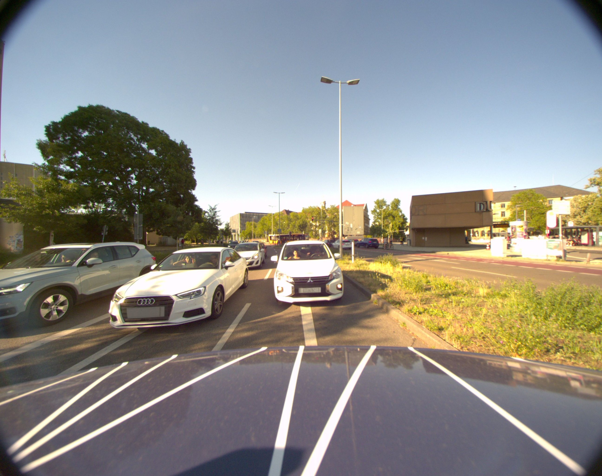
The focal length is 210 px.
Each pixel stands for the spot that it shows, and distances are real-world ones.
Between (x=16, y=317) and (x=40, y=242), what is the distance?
104ft

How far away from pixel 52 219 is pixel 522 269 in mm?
22336

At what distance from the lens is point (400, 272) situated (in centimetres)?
908

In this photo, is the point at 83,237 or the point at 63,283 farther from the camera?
the point at 83,237

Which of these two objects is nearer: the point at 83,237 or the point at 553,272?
the point at 553,272

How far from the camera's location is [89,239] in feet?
107

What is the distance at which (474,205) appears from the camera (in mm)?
27589

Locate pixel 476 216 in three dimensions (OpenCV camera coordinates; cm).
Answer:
(2270, -317, 2747)

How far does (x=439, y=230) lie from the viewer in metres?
32.3

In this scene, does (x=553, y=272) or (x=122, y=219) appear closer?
(x=553, y=272)

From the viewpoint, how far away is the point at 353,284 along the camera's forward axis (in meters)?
6.99

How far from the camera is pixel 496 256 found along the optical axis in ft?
52.8

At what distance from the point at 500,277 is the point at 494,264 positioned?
4862 millimetres

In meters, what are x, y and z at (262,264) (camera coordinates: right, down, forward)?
(-2.63, 1.56, 13.89)

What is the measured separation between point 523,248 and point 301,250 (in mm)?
17054

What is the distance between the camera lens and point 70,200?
32.0 ft

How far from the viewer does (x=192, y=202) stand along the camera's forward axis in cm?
3162

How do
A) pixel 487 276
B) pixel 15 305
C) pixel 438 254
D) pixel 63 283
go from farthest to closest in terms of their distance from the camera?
1. pixel 438 254
2. pixel 487 276
3. pixel 63 283
4. pixel 15 305

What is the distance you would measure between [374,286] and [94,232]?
44.8 meters

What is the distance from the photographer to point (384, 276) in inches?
329

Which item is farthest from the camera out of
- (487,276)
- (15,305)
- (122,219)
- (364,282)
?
(122,219)

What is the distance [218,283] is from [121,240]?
139 ft

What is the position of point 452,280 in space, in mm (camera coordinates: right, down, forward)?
(5792, 1546, 8162)
